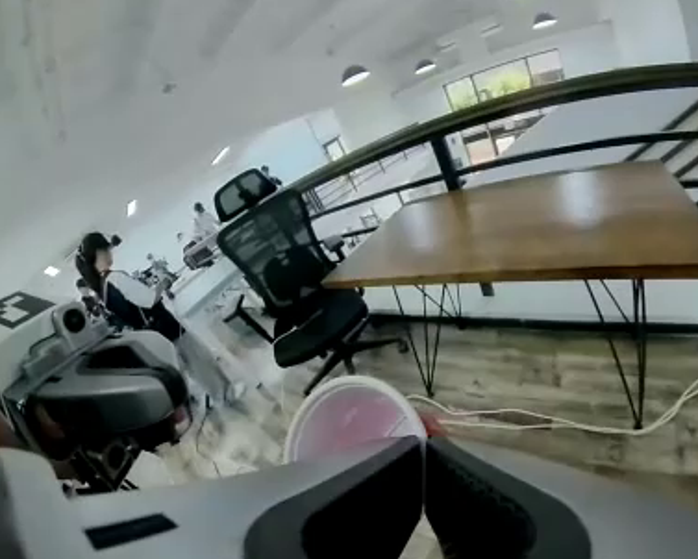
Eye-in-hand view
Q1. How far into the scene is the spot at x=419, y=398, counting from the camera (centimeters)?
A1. 123.9

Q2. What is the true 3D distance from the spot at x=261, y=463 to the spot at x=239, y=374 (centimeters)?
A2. 92.3

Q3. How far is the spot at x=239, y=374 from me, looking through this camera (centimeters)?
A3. 231.7

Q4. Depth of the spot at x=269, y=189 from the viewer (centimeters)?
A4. 154.0

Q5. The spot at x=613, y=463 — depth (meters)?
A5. 0.524

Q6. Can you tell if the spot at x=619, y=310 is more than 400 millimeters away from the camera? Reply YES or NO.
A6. YES

